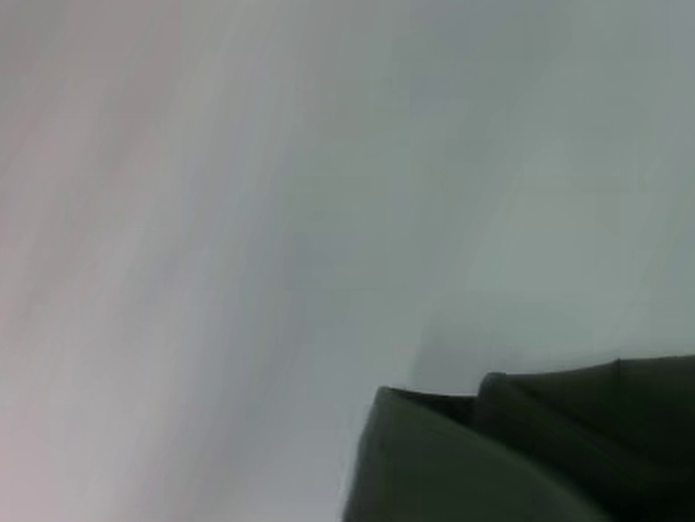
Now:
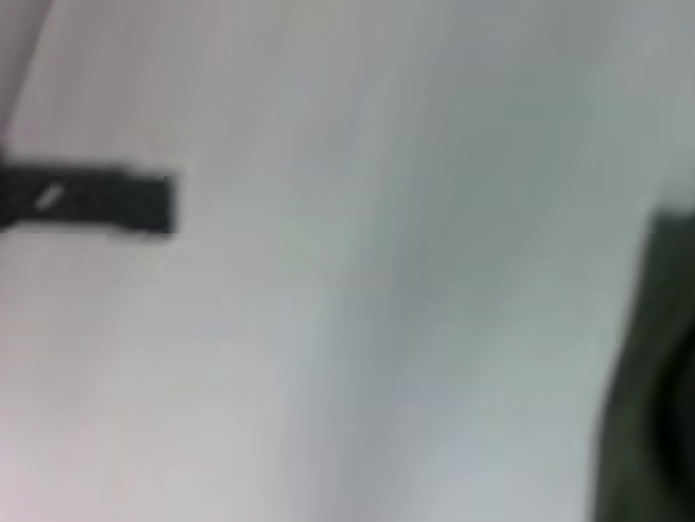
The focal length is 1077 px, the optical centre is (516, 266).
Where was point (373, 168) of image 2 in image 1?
[142, 331]
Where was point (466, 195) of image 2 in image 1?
[233, 369]
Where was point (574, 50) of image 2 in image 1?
[361, 227]
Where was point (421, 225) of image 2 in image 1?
[182, 399]
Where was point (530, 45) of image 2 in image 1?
[318, 216]
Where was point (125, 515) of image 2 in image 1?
out of view
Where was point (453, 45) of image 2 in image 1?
[242, 208]
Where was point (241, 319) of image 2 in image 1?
out of view
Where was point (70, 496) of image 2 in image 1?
out of view
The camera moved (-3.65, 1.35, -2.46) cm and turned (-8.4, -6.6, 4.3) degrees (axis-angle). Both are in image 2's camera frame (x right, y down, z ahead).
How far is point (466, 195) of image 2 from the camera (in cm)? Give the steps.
Match in image 1: (233, 369)
Lens distortion: small
Without the rotation = (233, 369) rotated by (8.4, 6.6, -4.3) degrees = (366, 226)
Shift in x = 366 - 466 = -100 px
Pixels from centre = 366 - 516 = -150 px
Depth = (focal length * move right - pixels from centre * move ahead) / shift = (1077 * (-3.65) - (-150) * (-2.46)) / (-100) = (-3931.05 - 369) / (-100) = -4300.05 / (-100) = 43.0 cm
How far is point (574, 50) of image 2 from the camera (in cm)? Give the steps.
Match in image 1: (361, 227)
Lens distortion: small
Without the rotation = (361, 227) rotated by (8.4, 6.6, -4.3) degrees = (476, 75)
Shift in x = 476 - 574 = -98 px
Pixels from centre = 476 - 516 = -40 px
Depth = (focal length * move right - pixels from centre * move ahead) / shift = (1077 * (-3.65) - (-40) * (-2.46)) / (-98) = (-3931.05 - 98.4) / (-98) = -4029.45 / (-98) = 41.1 cm
